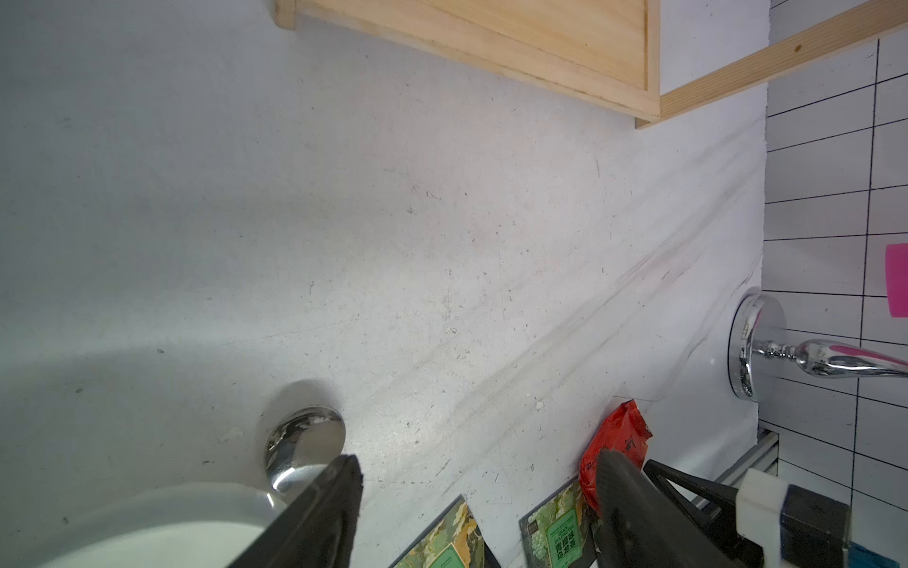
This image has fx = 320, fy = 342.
How far is the red sachet displaced sideways from the gripper fingers?
138 millimeters right, roughly.
After going 200 millimeters forward, am I still short of the red sachet? Reply YES or NO.
NO
